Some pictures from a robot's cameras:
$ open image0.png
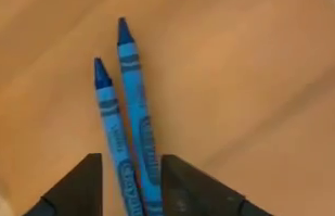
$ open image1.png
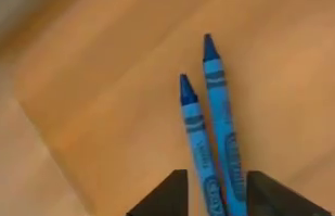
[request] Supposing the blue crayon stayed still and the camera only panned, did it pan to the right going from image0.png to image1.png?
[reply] no
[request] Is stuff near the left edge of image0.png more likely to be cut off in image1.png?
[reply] no
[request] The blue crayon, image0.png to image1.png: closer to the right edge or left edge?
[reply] right edge
